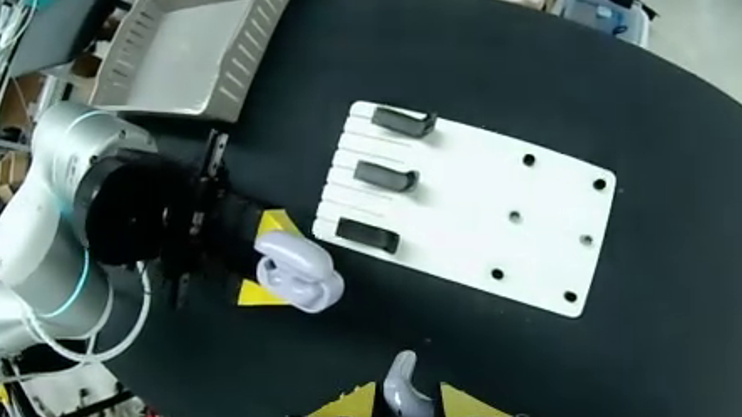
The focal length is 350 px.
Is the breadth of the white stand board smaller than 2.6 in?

no

